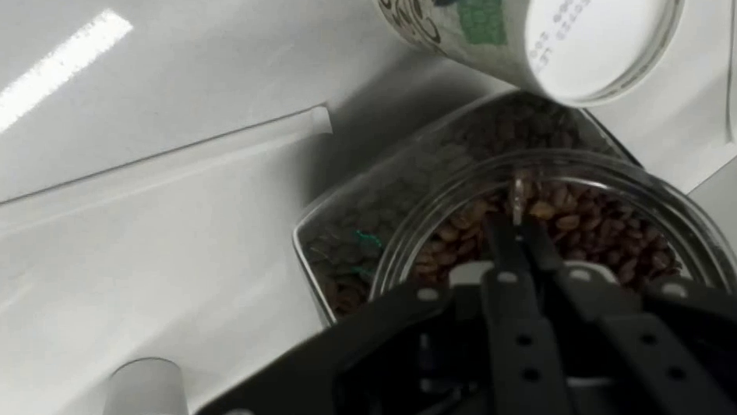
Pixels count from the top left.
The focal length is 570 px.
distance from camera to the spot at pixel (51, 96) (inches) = 9
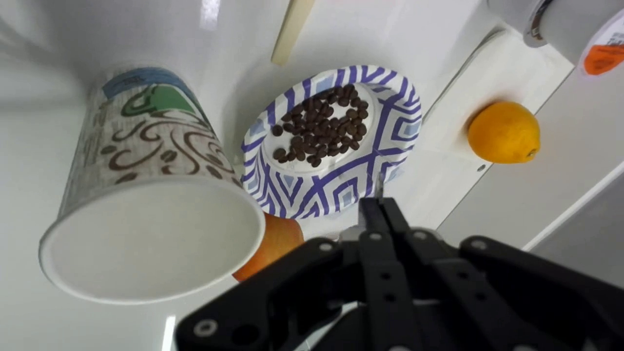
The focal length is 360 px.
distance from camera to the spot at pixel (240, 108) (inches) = 10
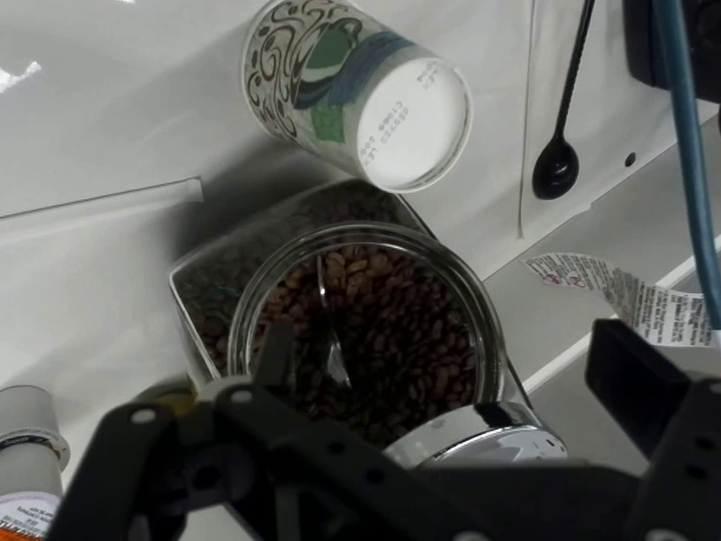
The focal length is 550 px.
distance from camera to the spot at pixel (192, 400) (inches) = 15
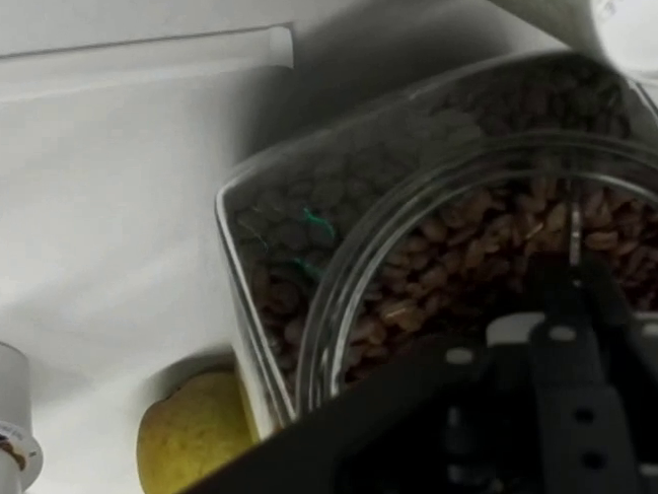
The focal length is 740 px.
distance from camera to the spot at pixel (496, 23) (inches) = 11
